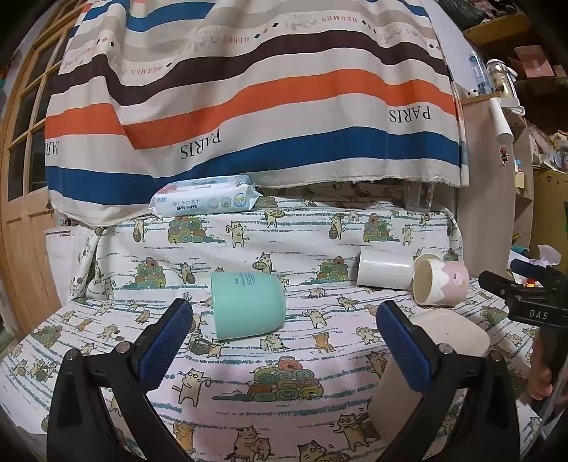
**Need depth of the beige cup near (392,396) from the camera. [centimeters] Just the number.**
11.2

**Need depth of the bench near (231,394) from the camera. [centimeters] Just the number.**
17.4

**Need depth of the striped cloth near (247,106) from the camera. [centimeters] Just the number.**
40.8

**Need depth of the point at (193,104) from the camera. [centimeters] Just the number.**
38.6

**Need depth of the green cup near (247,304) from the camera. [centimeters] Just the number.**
24.4

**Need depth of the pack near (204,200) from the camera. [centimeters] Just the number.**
37.9

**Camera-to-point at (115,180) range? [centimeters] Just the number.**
33.1

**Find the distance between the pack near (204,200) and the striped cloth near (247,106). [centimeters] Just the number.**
22.7

